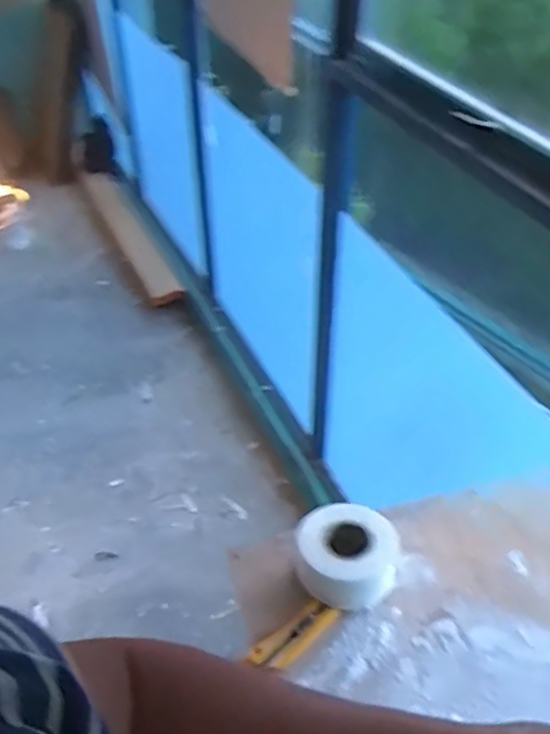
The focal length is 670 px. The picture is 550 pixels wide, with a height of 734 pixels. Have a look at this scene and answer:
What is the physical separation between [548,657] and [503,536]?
0.17 metres

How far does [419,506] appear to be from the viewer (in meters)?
0.83

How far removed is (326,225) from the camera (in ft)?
8.42

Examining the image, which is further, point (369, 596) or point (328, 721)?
point (369, 596)

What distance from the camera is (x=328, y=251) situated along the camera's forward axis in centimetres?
273.1

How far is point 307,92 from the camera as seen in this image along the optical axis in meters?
2.17

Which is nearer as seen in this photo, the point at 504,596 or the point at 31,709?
the point at 31,709

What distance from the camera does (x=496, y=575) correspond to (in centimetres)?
77.6

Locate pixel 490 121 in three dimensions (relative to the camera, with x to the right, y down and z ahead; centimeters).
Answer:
(42.4, -48.2, 137.4)

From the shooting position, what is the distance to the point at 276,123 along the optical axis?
104.93 inches

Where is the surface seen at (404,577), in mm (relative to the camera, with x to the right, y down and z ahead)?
(146, 239, 758)

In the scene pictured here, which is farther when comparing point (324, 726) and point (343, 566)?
point (343, 566)

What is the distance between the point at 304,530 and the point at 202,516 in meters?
2.14

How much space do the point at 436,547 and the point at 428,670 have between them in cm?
15.3

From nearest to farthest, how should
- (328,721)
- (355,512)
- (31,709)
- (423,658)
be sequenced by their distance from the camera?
(31,709)
(328,721)
(423,658)
(355,512)

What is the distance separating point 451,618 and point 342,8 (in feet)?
5.38

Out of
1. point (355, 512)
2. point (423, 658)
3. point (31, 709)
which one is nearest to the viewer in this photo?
point (31, 709)

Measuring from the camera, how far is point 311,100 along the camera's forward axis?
2.19m

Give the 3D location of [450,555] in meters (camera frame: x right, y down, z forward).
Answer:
(0.207, 0.224, 0.794)

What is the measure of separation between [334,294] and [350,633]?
2225 millimetres

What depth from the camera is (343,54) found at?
73.97 inches

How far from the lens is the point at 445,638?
70.4cm

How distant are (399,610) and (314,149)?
191.6 centimetres
